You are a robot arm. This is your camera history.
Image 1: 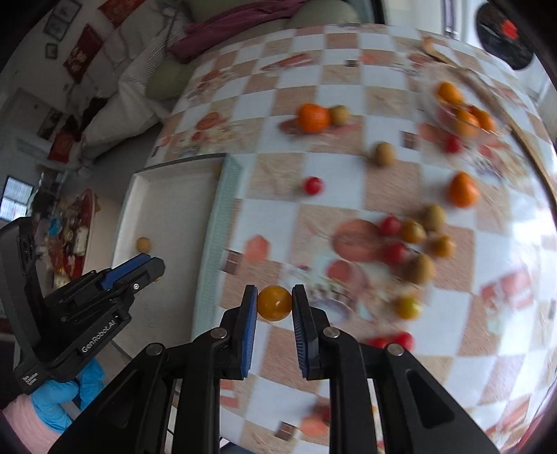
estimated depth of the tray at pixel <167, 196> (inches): 11.7
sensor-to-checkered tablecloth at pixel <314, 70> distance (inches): 10.2
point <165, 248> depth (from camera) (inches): 10.7
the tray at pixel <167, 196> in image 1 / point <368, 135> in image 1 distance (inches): 11.5
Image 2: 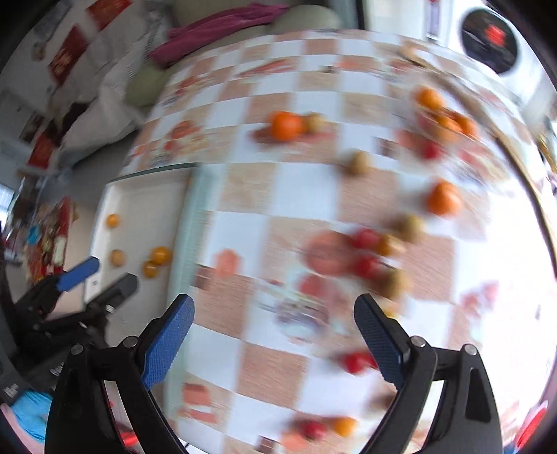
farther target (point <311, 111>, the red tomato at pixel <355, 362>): point <311, 111>
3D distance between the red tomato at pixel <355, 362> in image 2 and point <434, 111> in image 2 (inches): 11.2
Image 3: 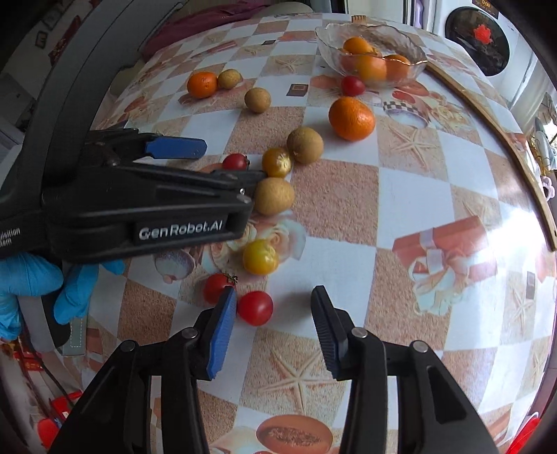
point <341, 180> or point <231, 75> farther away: point <231, 75>
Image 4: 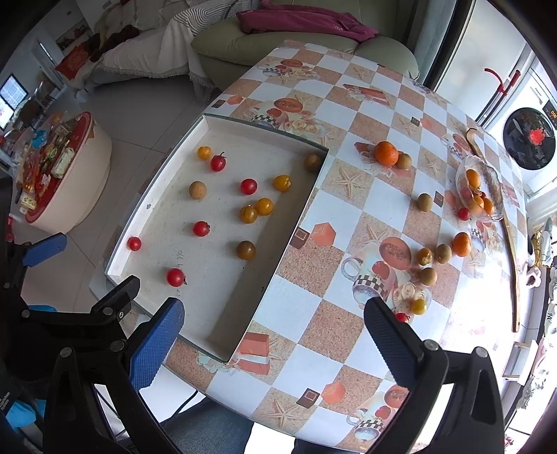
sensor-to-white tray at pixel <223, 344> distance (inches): 9.1
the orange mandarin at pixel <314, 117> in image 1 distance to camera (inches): 8.2
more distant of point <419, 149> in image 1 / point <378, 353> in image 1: point <419, 149> in image 1
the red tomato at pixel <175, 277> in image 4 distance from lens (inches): 9.2
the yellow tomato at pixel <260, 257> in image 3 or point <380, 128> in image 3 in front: yellow tomato at pixel <260, 257> in image 3
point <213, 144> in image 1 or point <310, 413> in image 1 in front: point <310, 413> in image 1
